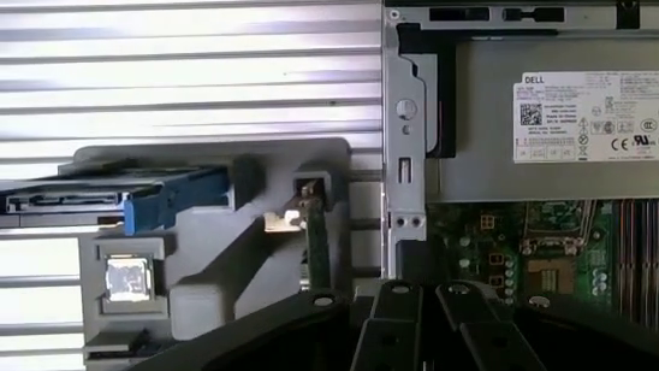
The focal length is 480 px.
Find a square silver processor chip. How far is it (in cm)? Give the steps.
Position in the image: (129, 271)
Edge pixels: (106, 278), (152, 278)
Apparent size = 152 − 106 = 46 px
Physical size ≈ 3.5 cm
Depth = focal length × physical size / apparent size = 480 × 3.5 / 46 = 36.5 cm
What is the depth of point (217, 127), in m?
0.38
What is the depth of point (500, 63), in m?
0.22
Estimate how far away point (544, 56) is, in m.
0.22
